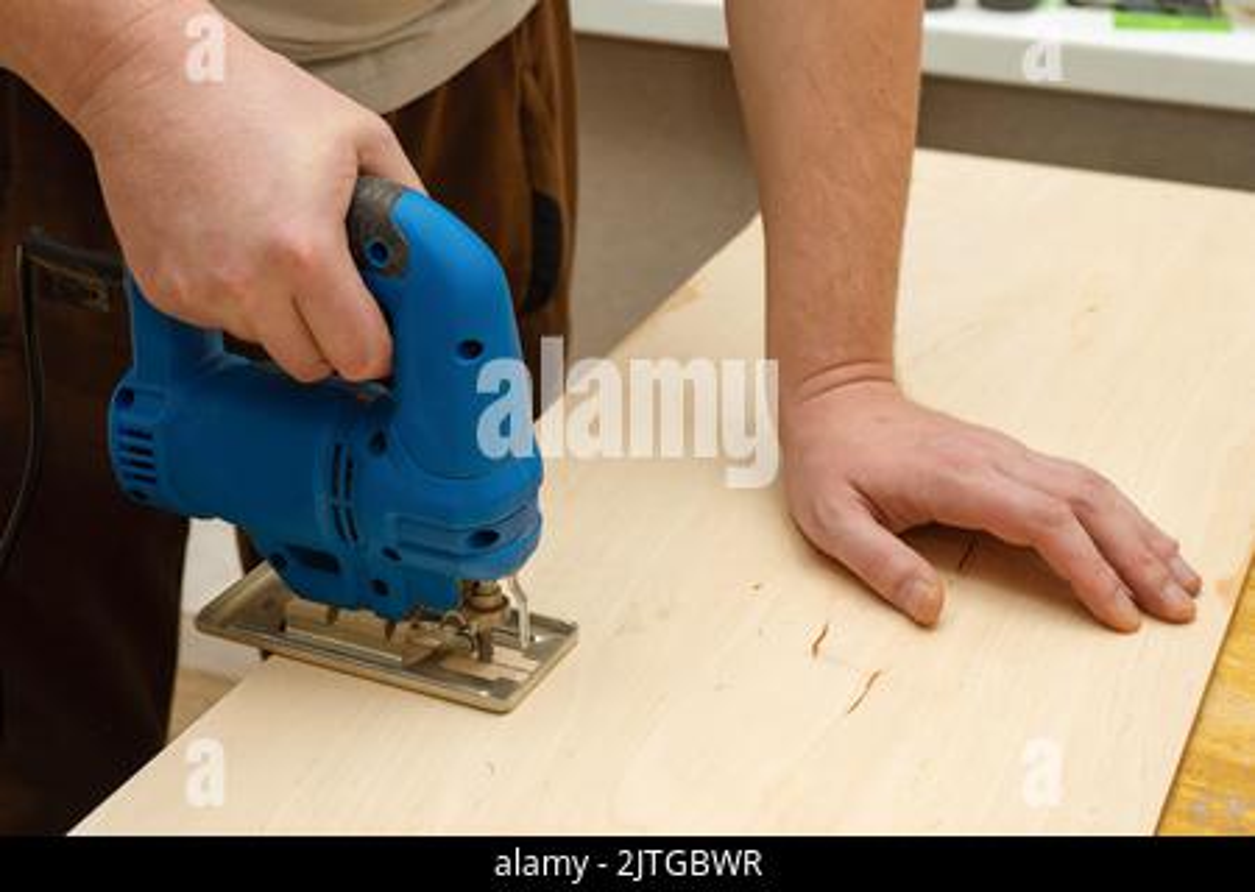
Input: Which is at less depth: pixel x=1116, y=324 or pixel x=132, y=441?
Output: pixel x=132, y=441
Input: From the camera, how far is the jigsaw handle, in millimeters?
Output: 1042 mm
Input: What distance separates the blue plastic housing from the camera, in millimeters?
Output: 1088 mm
